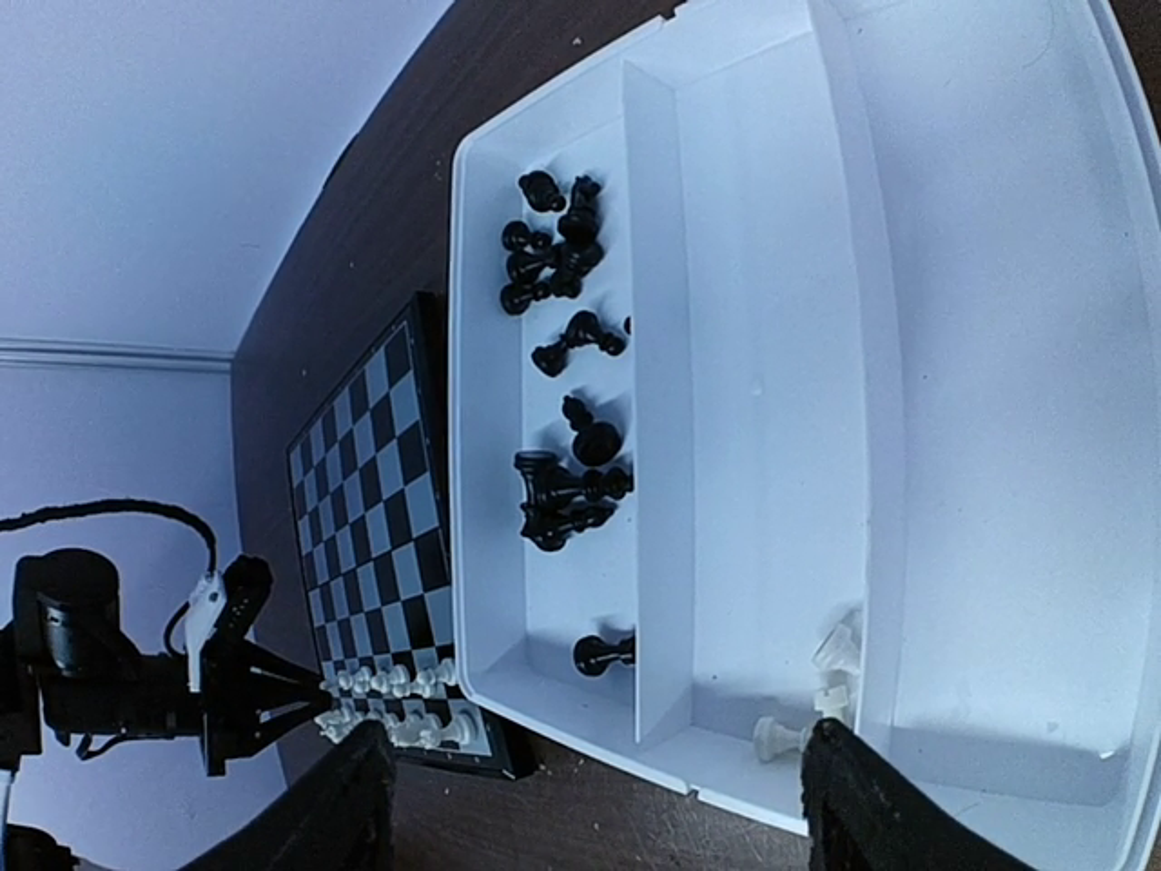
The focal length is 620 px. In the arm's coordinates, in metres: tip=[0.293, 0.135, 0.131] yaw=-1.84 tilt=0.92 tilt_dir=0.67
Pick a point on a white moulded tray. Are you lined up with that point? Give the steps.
White moulded tray: at (936, 463)
Where the gripper would land, going straight down: (873, 622)
Gap right in the picture ≈ 0.021 m
Gap up in the picture ≈ 0.048 m
Picture right, in the arm's axes = (cos(yaw), sin(yaw)) = (cos(-1.84), sin(-1.84)) = (-0.266, -0.964)
Picture up, in the arm's axes = (-sin(yaw), cos(yaw)) = (0.964, -0.266)
Move = gap right · picture right + gap up · picture up = 0.021 · (-0.266, -0.964) + 0.048 · (0.964, -0.266) = (0.041, -0.033) m
Target = tip + move = (0.293, 0.135) + (0.041, -0.033) = (0.334, 0.102) m
Length of the move = √(0.041² + (-0.033)²) = 0.053 m
Lined up (within 0.02 m)? 0.053 ≥ 0.02, so no
